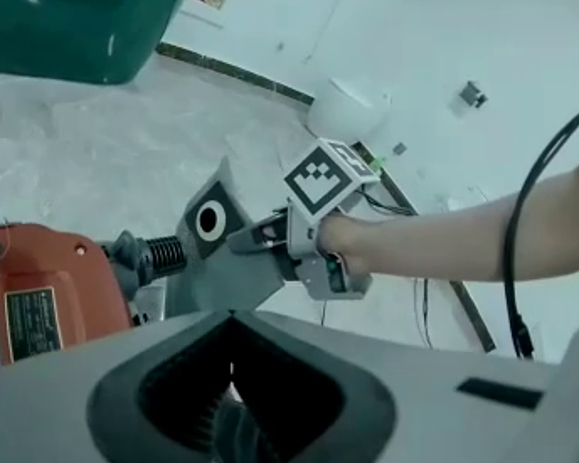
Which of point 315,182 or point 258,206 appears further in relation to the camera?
point 258,206

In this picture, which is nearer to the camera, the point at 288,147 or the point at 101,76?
the point at 101,76

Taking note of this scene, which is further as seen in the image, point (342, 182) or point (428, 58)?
point (428, 58)

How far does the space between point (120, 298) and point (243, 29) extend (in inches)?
77.86

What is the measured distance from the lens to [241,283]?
333 mm

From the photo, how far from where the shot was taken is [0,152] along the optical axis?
1.402ft

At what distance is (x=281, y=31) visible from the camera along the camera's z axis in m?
1.610

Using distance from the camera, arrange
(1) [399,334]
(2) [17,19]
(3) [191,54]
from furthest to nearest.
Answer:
(3) [191,54] > (1) [399,334] > (2) [17,19]

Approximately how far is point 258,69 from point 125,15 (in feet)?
4.508

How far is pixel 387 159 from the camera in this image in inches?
86.69

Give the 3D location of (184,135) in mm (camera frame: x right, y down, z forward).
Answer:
(-457, -424, 1006)

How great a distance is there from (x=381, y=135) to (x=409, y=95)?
1.395 feet

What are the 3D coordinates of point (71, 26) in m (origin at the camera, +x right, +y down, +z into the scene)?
(-0.759, -0.739, 0.516)

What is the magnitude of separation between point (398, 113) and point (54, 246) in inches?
96.31

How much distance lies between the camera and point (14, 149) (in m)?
0.464

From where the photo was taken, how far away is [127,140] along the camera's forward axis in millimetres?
782

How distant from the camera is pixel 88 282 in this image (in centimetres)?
16.8

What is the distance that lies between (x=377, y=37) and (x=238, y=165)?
2009mm

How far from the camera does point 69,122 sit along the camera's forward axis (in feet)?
2.108

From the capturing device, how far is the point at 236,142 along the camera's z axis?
1230 mm

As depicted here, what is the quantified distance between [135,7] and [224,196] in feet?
3.037

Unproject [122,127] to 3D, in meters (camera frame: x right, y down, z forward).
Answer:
(-0.645, -0.402, 0.797)

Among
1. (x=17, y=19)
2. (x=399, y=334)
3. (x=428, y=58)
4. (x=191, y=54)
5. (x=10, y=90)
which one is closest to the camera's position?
(x=17, y=19)
